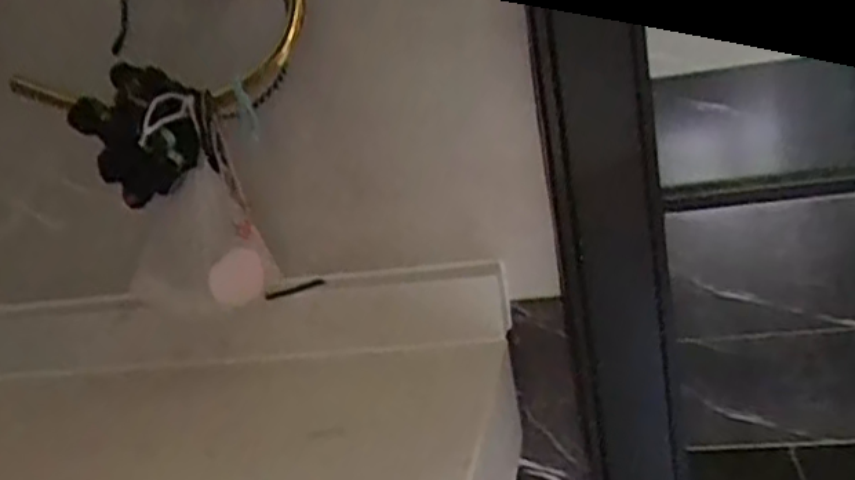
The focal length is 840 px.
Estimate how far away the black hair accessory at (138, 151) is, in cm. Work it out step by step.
Edge pixels: (103, 179), (197, 90)
True size ≈ 8.4 cm
Size in the image = √((197 - 103)² + (179 - 90)²) = 129 px
Distance = focal length · true size / size in the image = 840 · 8.4 / 129 = 54.7 cm
